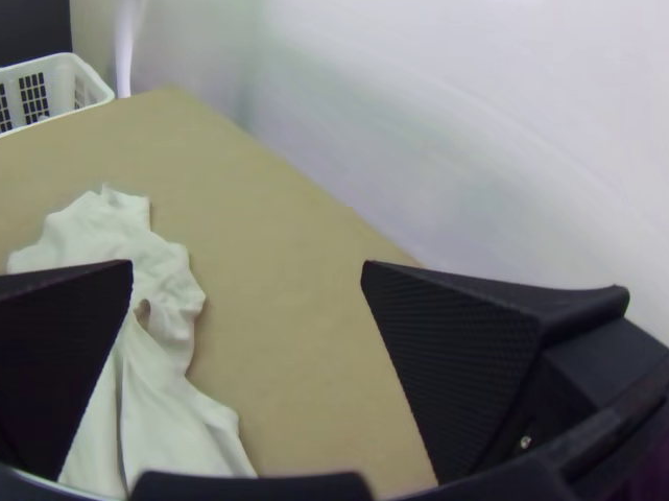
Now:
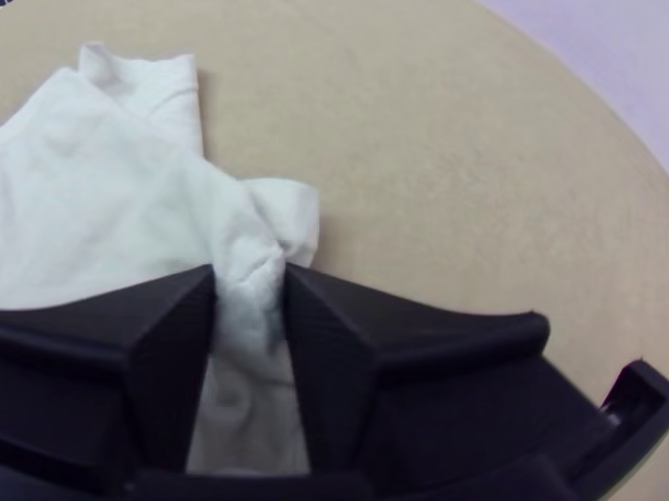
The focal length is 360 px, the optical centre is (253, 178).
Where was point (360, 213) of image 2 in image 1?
[204, 258]
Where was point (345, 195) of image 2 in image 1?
[200, 252]
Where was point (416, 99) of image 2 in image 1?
[237, 220]
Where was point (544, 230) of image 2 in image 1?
[284, 269]
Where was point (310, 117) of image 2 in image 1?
[192, 225]
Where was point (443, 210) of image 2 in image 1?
[236, 259]
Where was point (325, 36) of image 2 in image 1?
[205, 191]
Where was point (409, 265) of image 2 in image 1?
[219, 275]
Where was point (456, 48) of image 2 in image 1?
[267, 196]
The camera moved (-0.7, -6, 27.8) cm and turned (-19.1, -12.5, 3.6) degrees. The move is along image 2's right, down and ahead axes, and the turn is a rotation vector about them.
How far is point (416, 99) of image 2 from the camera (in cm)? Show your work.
In image 1: (237, 220)
Lens distortion: too large to triangulate
Depth by eye ≈ 17.1 cm
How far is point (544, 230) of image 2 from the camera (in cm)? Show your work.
In image 1: (284, 269)
Lens distortion: too large to triangulate
Depth by eye ≈ 12.4 cm
